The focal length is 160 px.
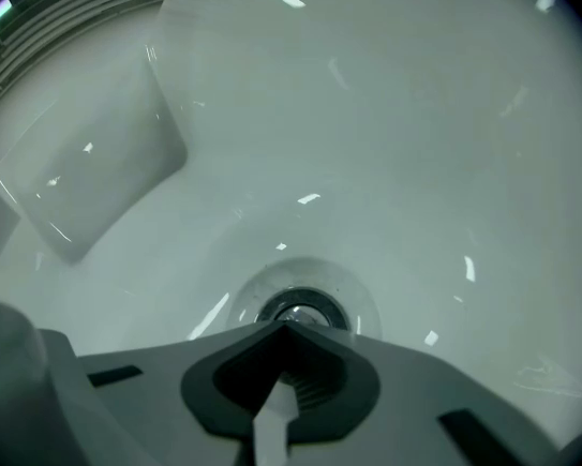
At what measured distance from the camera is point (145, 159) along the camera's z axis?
331mm

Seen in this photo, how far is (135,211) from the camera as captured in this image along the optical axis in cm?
31.0

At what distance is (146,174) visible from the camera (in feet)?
1.110

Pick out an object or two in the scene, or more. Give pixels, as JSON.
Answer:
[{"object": "round metal drain stopper", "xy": [298, 315]}]

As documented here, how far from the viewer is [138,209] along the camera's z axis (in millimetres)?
312

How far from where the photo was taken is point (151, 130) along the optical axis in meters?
0.315
